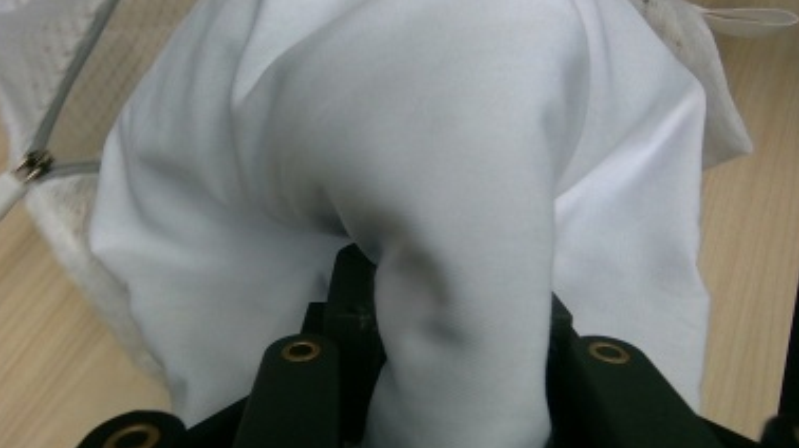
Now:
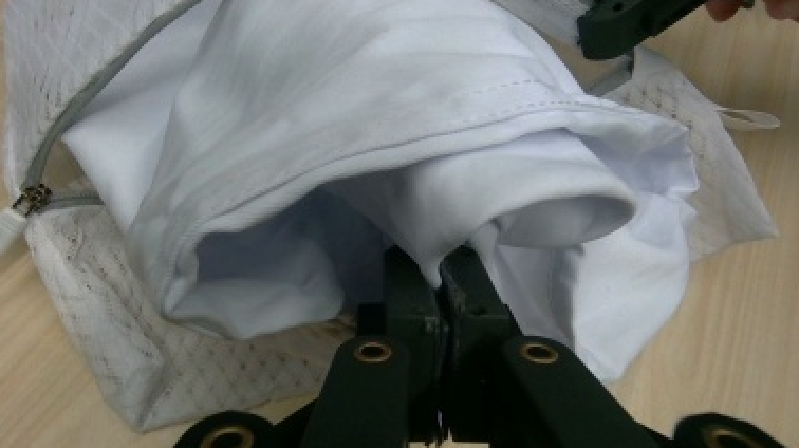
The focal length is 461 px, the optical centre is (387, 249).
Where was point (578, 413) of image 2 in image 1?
on the gripper
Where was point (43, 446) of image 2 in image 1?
[102, 349]
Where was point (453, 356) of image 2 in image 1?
moved
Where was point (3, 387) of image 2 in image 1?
[65, 305]
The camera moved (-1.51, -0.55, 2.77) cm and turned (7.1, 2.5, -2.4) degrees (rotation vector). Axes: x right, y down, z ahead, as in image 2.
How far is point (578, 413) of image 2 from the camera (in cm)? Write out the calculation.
Match in image 1: it moves with the camera, so can't triangulate
Estimated depth ~ 5.6 cm
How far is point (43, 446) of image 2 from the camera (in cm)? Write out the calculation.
Match in image 1: (102, 349)
Lens distortion: small
Without the rotation = (102, 349) rotated by (-7.1, -2.5, 2.4) degrees = (57, 401)
Parallax in y = 401 - 446 = -45 px
Pixels from centre = 401 - 249 = 152 px
Depth = (focal length * move down - pixels from centre * move ahead) / parallax = (461 * (-0.55) - 152 * 2.77) / (-45) = (-253.55 - 421.04) / (-45) = -674.59 / (-45) = 15.0 cm
